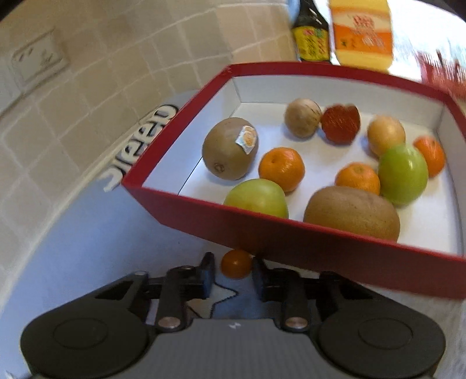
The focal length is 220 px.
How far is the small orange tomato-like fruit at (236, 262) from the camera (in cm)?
15.4
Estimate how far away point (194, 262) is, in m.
0.172
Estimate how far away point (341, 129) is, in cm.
18.9
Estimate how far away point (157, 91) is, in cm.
37.7
